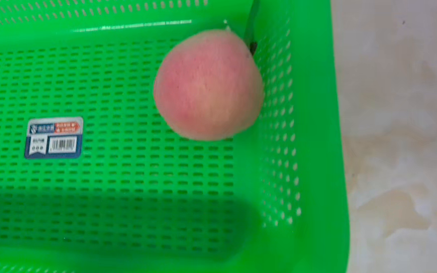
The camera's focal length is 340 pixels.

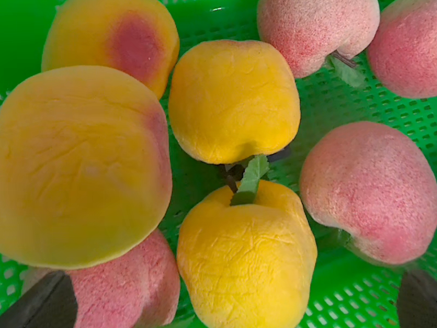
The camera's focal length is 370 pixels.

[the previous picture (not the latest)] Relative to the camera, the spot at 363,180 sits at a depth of 26.6 cm.
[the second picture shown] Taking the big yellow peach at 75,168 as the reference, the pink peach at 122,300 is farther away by 4.8 cm.
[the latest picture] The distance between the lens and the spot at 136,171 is 13.6 cm.
